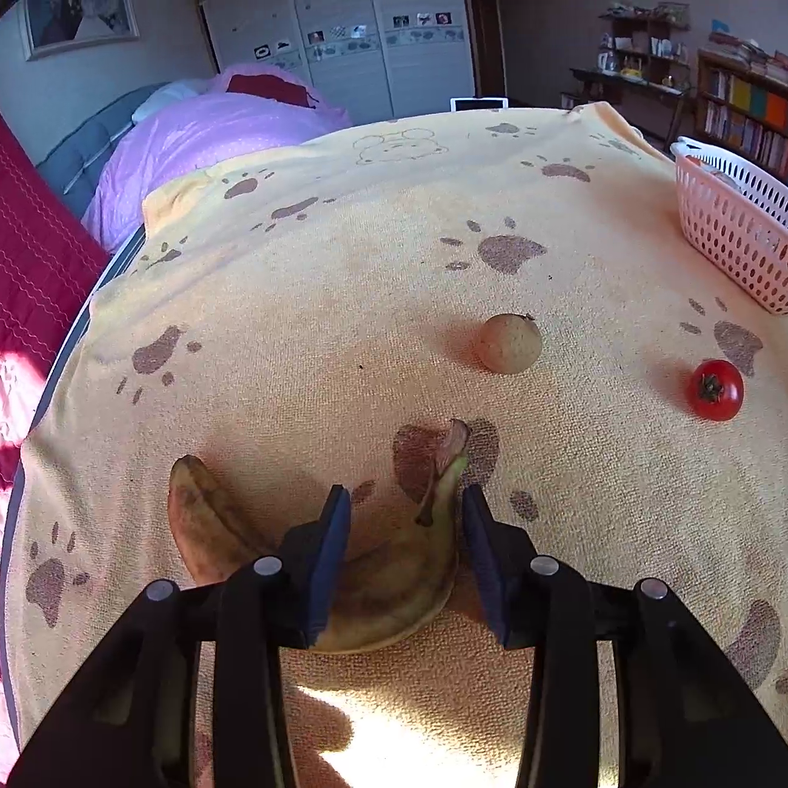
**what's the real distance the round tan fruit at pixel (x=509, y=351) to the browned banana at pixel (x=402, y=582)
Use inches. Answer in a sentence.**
The segment joining the round tan fruit at pixel (x=509, y=351) and the browned banana at pixel (x=402, y=582) has a length of 3.8 in.

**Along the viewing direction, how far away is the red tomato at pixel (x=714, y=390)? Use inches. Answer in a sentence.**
The camera is separated from the red tomato at pixel (x=714, y=390) by 4.7 in.

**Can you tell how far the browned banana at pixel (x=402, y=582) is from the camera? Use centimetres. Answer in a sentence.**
Along the camera's viewing axis, the browned banana at pixel (x=402, y=582) is 9.9 cm out.

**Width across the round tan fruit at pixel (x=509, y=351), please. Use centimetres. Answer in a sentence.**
Side to side, the width of the round tan fruit at pixel (x=509, y=351) is about 2.9 cm.

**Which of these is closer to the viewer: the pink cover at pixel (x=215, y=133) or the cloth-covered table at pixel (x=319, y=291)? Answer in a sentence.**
From the camera's viewpoint, the closer of the pink cover at pixel (x=215, y=133) and the cloth-covered table at pixel (x=319, y=291) is the cloth-covered table.

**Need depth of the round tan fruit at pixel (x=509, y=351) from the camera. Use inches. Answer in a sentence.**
The distance from the camera to the round tan fruit at pixel (x=509, y=351) is 5.8 in.

